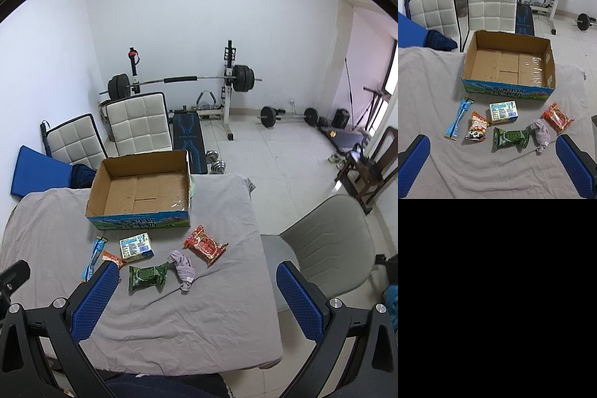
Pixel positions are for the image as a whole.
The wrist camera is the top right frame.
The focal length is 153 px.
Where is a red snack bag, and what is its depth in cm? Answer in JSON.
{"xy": [557, 118], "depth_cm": 48.0}
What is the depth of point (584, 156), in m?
0.077
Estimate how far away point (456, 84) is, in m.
0.540
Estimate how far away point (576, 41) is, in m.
1.780
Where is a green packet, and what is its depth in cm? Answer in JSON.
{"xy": [510, 139], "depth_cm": 44.3}
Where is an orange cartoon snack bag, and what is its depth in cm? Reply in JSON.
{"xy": [477, 126], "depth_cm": 45.0}
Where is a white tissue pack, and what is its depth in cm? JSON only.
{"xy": [504, 112], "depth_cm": 46.9}
